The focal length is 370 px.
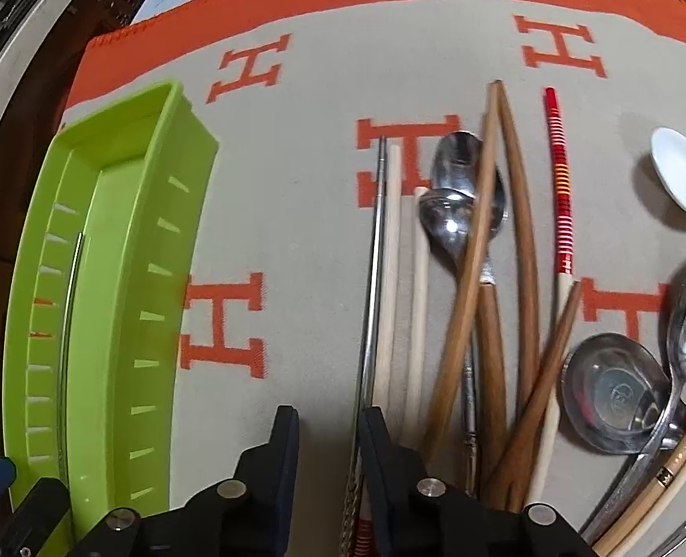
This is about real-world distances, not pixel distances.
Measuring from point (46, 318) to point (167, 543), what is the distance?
0.193 meters

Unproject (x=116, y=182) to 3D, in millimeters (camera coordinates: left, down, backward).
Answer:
(144, -67, -199)

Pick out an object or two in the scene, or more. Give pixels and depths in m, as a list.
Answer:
- orange-bordered cloth (309, 189): 0.159 m
- metal chopstick (374, 291): 0.141 m

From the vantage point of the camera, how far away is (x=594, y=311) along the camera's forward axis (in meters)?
0.116

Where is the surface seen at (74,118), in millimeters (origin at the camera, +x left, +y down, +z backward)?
(228, -152, -236)

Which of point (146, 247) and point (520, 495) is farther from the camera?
point (146, 247)

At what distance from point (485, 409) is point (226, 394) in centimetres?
10.7

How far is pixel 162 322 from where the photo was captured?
14.9 centimetres

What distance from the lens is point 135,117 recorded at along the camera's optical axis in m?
0.161

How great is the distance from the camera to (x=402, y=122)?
0.504ft

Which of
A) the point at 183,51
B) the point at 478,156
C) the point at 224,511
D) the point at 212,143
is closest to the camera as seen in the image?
the point at 224,511

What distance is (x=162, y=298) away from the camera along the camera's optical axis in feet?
0.490

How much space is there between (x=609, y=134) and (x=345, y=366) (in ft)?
0.526

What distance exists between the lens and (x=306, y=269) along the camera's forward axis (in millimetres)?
151

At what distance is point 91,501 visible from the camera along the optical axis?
159 mm

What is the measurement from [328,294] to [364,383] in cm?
3.8

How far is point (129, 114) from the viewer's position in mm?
159

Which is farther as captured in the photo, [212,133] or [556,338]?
[212,133]
